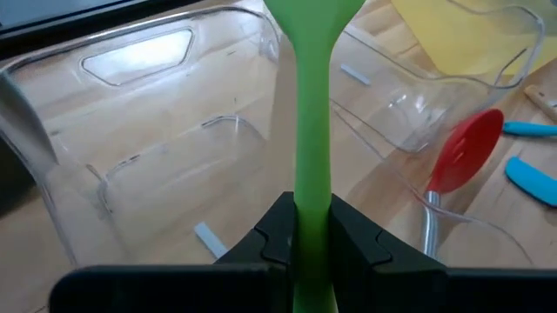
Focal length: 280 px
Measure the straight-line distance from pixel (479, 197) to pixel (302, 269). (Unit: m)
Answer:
0.281 meters.
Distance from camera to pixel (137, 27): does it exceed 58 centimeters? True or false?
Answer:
False.
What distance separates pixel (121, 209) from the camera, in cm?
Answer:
22.6 centimeters.
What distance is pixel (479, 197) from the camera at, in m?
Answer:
0.285 meters.
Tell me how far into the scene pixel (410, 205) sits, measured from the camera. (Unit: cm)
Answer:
26.8 centimeters.
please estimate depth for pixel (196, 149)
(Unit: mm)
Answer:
266 millimeters.
